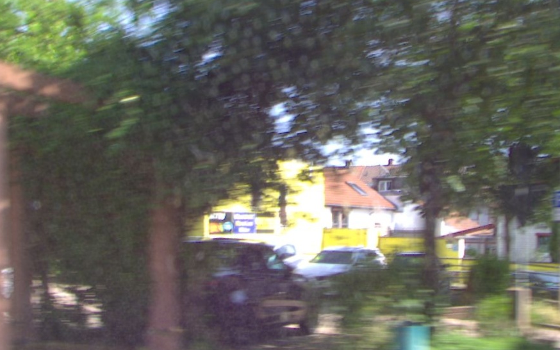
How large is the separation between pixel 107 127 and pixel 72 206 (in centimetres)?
188

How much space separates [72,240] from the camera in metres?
8.26

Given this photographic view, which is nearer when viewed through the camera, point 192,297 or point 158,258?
point 158,258

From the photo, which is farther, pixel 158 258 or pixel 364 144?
pixel 364 144

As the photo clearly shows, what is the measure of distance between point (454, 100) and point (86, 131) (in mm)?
3928

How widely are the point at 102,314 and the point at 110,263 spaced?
69 cm

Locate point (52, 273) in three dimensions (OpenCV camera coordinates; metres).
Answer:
(-3.13, 1.29, 8.46)

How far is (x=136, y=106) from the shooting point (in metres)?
7.19

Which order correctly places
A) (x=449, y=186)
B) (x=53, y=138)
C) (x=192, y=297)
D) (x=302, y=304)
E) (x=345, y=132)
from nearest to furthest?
(x=53, y=138) → (x=302, y=304) → (x=192, y=297) → (x=345, y=132) → (x=449, y=186)

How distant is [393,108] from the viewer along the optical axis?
7817 millimetres

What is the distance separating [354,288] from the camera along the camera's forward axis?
306 inches

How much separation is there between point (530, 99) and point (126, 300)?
17.9 ft

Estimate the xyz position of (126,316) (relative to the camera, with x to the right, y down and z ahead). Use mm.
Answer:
(-1970, 1740, 7868)

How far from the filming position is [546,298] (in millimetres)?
18232

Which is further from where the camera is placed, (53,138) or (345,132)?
(345,132)

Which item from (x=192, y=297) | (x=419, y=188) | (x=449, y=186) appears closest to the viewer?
(x=192, y=297)

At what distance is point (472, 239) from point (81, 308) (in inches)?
1460

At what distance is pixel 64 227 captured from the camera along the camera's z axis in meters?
8.31

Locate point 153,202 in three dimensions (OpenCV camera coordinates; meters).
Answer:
(-1.46, 0.31, 7.24)

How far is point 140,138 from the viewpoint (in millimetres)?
7184

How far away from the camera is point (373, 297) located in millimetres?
7754

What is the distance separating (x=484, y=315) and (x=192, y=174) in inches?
226

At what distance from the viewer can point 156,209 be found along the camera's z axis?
22.5 ft
